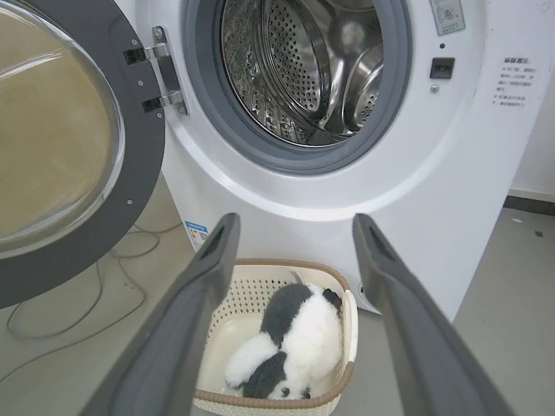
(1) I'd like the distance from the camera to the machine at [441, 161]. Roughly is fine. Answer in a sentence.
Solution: The camera sees the machine at [441, 161] at a depth of 0.34 m.
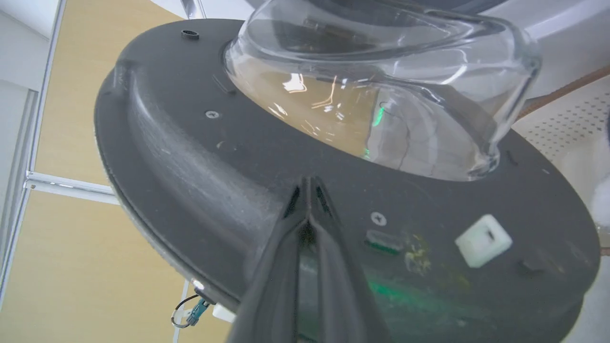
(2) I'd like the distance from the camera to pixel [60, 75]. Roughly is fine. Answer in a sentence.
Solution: The camera sees pixel [60, 75] at a depth of 0.88 m.
